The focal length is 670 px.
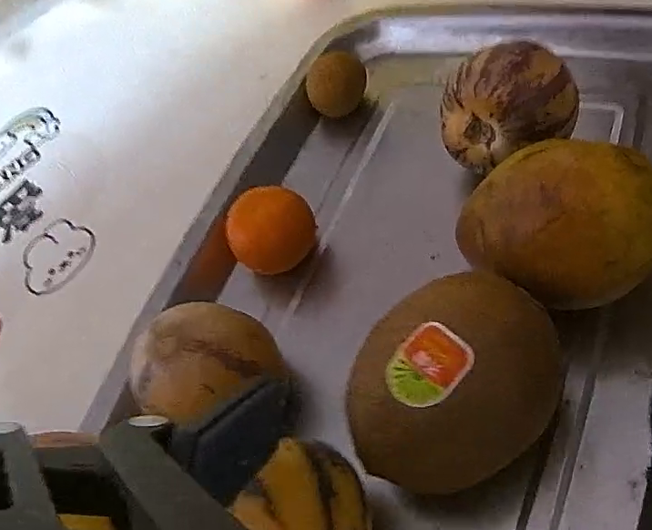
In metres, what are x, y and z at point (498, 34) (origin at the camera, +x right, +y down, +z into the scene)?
(0.078, -0.107, 0.294)

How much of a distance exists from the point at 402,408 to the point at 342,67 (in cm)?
18.1

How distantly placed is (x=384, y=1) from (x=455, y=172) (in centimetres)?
14.0

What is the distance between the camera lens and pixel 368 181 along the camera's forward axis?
28.0 centimetres

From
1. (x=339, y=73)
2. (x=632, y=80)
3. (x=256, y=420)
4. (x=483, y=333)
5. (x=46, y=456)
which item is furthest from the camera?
(x=339, y=73)

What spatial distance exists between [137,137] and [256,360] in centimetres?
17.5

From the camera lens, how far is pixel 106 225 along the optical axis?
1.018 ft

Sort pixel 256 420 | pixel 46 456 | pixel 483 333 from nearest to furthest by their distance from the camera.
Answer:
pixel 46 456 → pixel 256 420 → pixel 483 333

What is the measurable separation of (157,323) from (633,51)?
225 millimetres

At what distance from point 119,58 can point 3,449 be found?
353mm

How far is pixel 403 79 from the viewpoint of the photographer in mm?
306

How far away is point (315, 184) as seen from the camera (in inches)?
11.34

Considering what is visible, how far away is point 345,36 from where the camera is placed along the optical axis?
32.4cm

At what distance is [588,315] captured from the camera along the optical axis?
20.8cm

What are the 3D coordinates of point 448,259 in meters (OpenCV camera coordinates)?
(0.044, -0.002, 0.245)

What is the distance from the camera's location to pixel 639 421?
184 millimetres

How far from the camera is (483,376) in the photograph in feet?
0.55

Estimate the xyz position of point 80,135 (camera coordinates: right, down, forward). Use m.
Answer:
(-0.139, -0.069, 0.358)

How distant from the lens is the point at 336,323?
0.24 meters

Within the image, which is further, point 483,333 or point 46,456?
point 483,333

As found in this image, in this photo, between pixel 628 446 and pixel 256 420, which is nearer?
pixel 256 420

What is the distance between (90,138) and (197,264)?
13.1cm

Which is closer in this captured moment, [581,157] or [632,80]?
[581,157]
